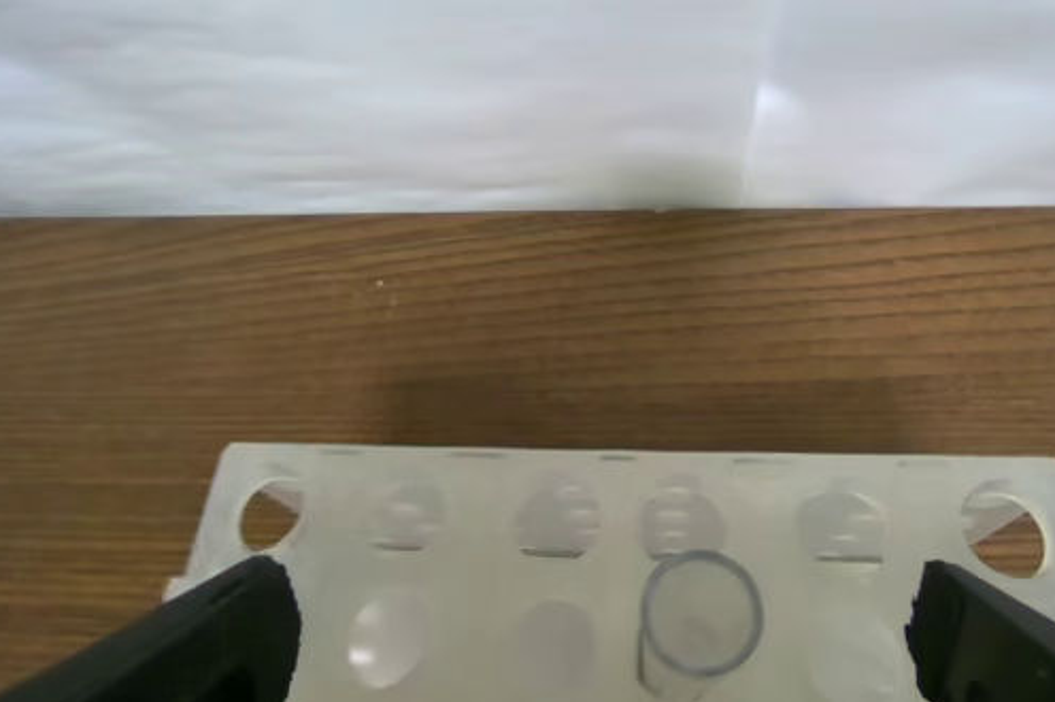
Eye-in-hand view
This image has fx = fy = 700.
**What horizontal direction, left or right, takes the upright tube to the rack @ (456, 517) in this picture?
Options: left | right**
left

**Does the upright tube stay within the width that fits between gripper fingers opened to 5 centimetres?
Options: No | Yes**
Yes

